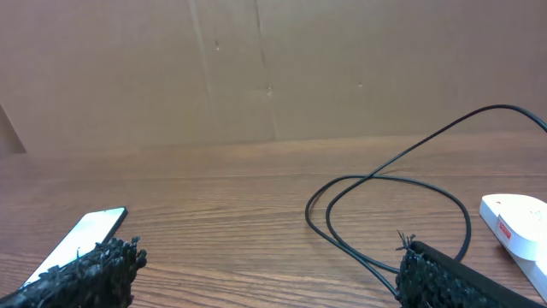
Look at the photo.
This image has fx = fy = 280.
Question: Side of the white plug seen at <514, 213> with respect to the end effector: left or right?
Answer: right

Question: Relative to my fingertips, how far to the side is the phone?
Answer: 0.271 metres to the left

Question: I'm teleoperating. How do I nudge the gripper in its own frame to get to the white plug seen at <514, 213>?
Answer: 0.243 metres to the right, 0.099 metres down and 0.157 metres forward

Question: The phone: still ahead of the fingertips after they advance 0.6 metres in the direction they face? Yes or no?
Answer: no

